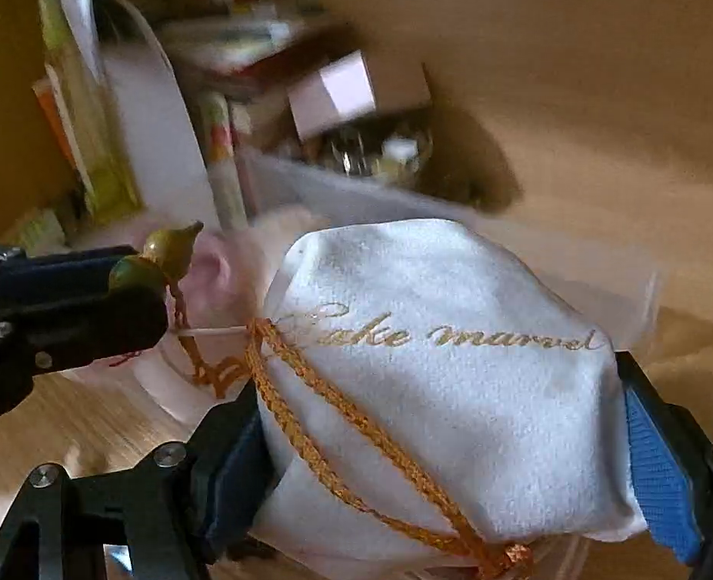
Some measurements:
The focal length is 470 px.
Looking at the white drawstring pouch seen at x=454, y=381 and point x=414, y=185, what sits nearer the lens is the white drawstring pouch seen at x=454, y=381.
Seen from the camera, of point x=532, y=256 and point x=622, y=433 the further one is point x=532, y=256.
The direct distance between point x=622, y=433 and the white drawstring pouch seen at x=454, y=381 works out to 4.0cm.
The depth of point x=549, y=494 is 8.0cm.
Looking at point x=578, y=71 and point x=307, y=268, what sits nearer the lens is point x=307, y=268.
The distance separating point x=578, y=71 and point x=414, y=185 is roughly 13.4cm.
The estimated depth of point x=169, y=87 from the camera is 28.5cm.
